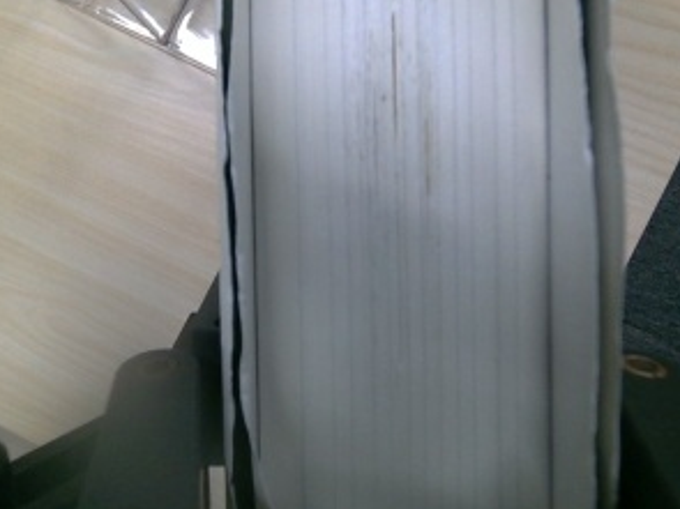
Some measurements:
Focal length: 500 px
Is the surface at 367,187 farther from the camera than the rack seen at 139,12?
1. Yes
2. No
2
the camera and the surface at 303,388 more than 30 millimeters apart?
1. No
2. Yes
2
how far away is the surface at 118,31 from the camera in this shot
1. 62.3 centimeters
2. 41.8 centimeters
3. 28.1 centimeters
3
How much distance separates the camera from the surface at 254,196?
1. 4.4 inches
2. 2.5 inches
2
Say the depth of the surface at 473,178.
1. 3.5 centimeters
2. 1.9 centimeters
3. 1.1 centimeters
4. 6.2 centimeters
4
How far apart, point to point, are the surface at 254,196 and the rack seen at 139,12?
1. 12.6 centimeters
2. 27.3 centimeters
2
